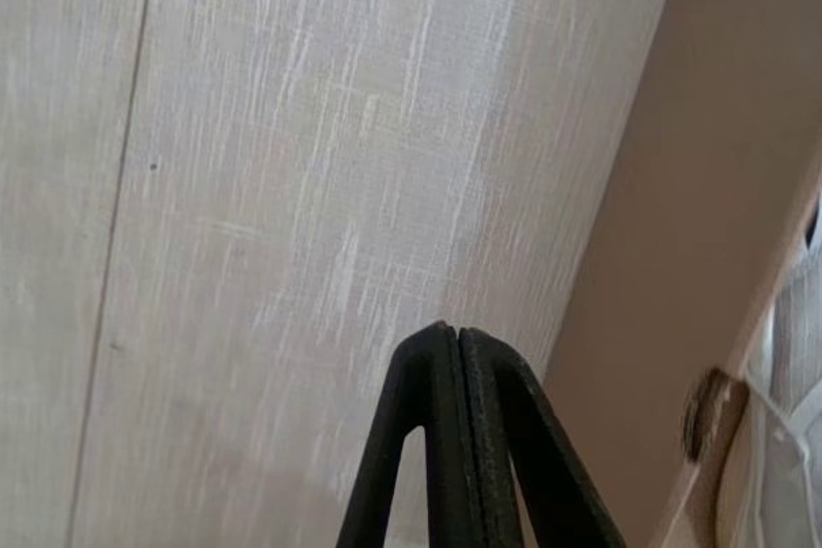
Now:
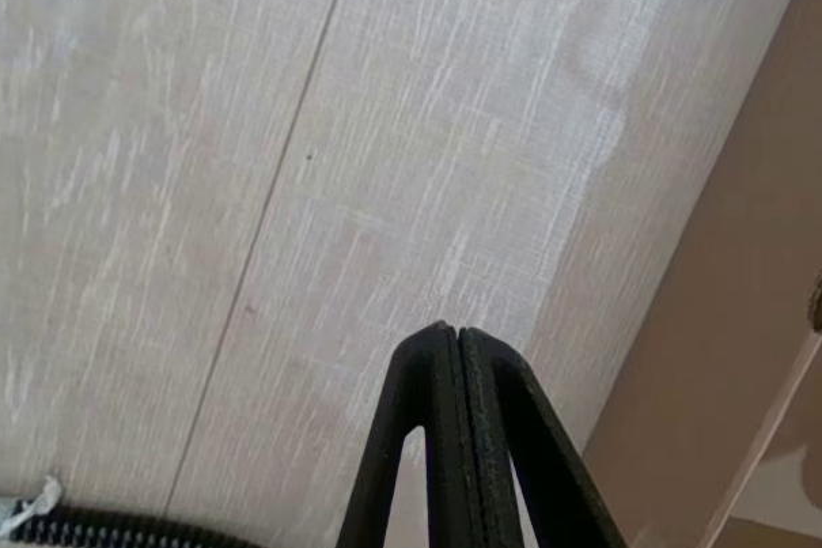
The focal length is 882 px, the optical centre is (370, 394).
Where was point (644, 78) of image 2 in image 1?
[547, 25]
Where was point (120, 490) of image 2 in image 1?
out of view
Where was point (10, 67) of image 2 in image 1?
out of view
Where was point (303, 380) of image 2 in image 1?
[193, 420]
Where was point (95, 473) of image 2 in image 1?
out of view
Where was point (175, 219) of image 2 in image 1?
[9, 254]
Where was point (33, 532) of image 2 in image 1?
out of view
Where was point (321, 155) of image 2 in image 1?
[167, 161]
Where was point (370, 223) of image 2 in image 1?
[240, 234]
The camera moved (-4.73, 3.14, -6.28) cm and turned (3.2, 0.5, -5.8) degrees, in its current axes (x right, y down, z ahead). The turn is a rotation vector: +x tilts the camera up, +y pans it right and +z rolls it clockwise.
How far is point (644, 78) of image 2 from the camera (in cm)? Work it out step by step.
Match in image 1: (547, 25)
Lens distortion: small
With the camera's turn undone = (547, 25) rotated by (-3.2, -0.5, 5.8) degrees = (569, 101)
Parallax in x = 569 - 644 = -75 px
Pixels from centre = 569 - 370 = 199 px
Depth = (focal length * move right - pixels from centre * move ahead) / parallax = (882 * (-4.73) - 199 * (-6.28)) / (-75) = (-4171.86 - (-1249.72)) / (-75) = -2922.14 / (-75) = 39.0 cm
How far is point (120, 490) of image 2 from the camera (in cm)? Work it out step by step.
Match in image 1: out of view, so can't triangulate
Depth by eye: about 46.4 cm
